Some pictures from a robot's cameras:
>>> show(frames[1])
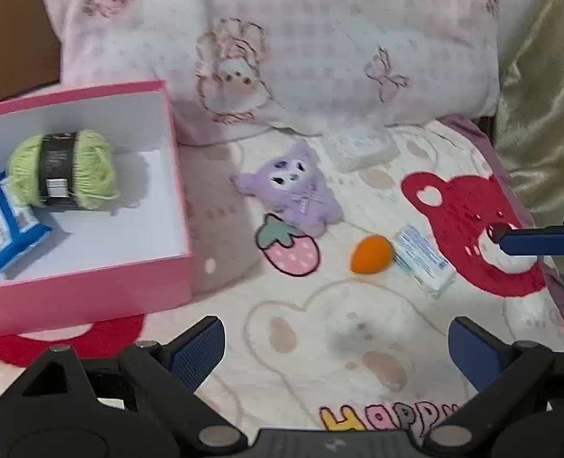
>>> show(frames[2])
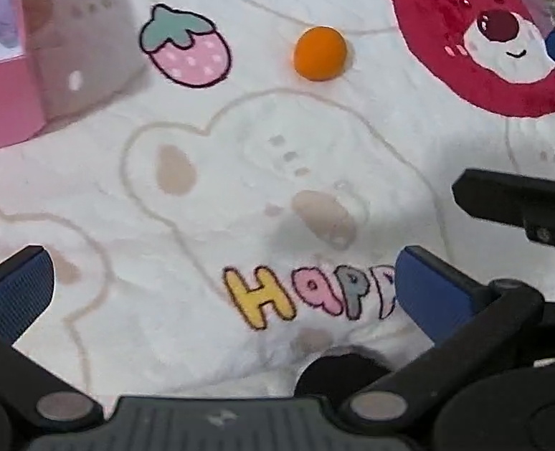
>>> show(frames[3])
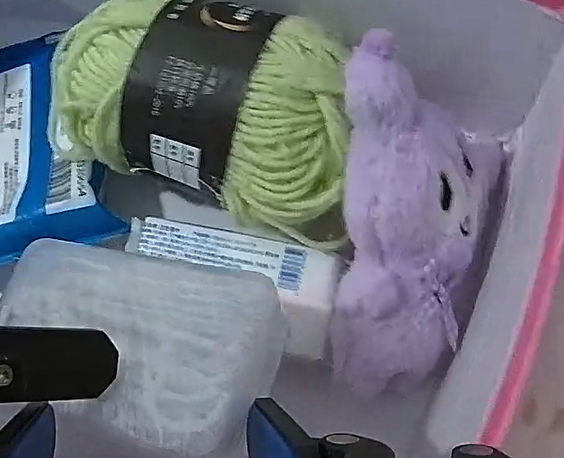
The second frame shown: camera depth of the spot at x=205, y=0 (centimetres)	40.3
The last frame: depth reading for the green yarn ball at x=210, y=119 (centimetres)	19.9
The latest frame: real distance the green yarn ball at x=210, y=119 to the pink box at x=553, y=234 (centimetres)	11.4
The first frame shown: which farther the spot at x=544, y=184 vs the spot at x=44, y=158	spot at x=544, y=184
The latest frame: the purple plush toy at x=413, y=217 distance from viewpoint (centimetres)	18.7
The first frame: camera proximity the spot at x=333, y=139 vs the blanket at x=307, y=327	blanket at x=307, y=327
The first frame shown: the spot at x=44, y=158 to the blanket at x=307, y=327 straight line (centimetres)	31.6
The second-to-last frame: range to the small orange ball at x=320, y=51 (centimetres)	38.7
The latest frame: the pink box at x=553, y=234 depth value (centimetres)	13.8
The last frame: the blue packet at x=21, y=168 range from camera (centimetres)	24.9
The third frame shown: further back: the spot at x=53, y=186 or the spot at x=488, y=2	spot at x=53, y=186
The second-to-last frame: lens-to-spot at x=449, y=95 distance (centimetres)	43.2
